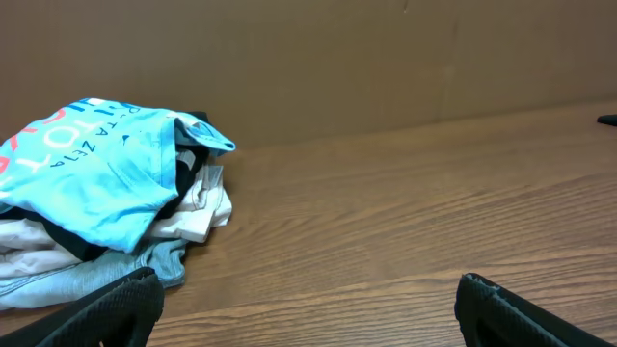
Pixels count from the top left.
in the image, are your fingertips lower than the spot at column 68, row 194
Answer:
yes
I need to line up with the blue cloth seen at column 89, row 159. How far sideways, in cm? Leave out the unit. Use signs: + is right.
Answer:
-24.7
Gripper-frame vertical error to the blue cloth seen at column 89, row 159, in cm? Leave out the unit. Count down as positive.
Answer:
6.6
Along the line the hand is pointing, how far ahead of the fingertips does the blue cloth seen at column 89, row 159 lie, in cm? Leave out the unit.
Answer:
24.8
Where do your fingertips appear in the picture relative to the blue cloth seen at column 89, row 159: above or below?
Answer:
below
